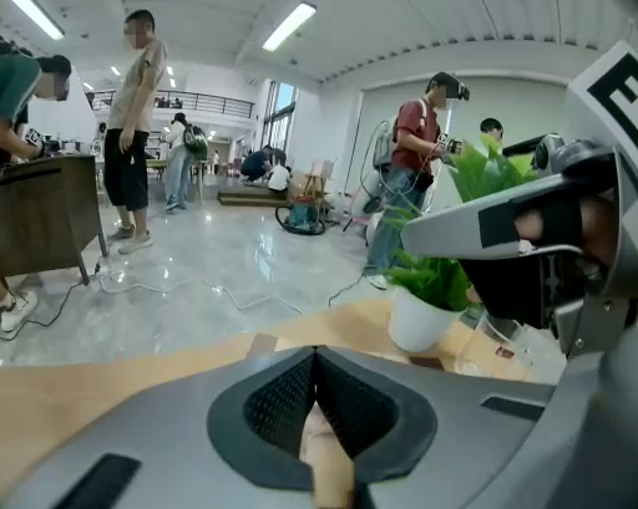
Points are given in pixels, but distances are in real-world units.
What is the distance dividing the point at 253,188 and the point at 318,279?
10.934ft

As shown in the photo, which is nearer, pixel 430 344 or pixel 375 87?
pixel 430 344

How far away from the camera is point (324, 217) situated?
126.02 inches

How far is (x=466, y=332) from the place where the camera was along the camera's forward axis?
1.046 ft

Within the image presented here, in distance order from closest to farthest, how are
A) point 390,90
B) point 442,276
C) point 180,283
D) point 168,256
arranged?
point 442,276 < point 180,283 < point 168,256 < point 390,90

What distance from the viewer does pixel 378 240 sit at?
1.36 meters

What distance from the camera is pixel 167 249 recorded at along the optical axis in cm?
126.5

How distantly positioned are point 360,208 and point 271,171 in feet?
10.03

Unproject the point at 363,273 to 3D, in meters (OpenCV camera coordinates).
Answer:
(0.363, 0.154, 1.523)

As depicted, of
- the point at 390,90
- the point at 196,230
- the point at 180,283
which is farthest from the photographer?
the point at 390,90

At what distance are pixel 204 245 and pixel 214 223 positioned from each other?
719 mm

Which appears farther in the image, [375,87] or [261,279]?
[375,87]

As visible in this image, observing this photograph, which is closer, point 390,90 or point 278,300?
point 278,300

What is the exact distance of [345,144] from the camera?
3.23m

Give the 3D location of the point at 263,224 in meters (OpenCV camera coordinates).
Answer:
(-0.716, -0.389, 2.367)

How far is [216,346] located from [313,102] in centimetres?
506.7

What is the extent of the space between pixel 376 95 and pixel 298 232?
291.2 cm

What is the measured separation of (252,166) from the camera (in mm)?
3944

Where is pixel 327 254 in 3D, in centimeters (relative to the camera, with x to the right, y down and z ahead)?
(7.9, 0.0, 182.9)

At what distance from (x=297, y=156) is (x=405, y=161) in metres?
4.02

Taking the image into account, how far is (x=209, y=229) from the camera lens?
183.7cm

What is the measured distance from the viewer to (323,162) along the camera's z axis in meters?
2.51

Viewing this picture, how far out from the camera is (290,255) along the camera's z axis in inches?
64.19
